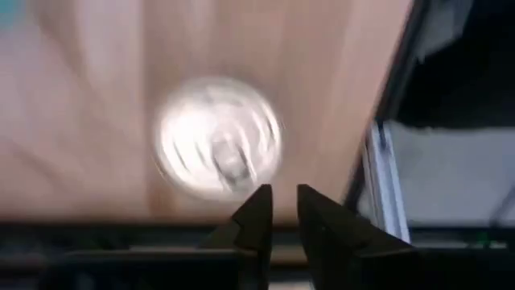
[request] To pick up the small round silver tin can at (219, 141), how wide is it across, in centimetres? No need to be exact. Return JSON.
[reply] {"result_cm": 11}
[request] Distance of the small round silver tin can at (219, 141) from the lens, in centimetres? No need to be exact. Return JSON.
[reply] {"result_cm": 22}
